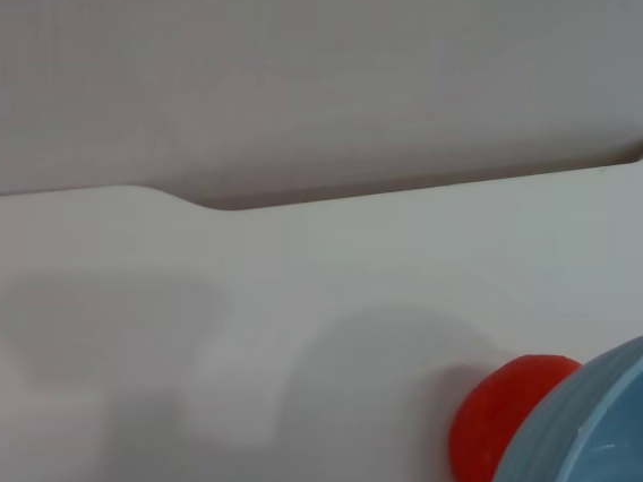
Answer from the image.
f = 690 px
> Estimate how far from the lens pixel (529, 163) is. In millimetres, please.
That's 496 millimetres.
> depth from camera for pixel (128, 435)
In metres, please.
The camera is 0.304 metres from pixel (128, 435).
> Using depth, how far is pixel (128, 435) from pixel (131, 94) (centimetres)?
Around 15.3 centimetres, point to point.
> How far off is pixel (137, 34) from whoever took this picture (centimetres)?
It's 28.7 centimetres away.
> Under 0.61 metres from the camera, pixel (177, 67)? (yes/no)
Yes.
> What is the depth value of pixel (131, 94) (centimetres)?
Maybe 31.6 centimetres.
